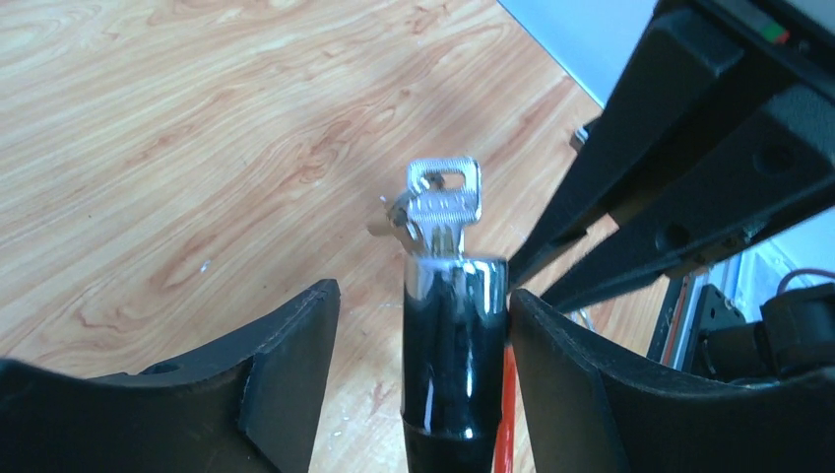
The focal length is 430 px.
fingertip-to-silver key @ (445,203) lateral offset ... Right 6 mm
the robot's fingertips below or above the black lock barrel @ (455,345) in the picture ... Above
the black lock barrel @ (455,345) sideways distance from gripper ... Right 9 mm
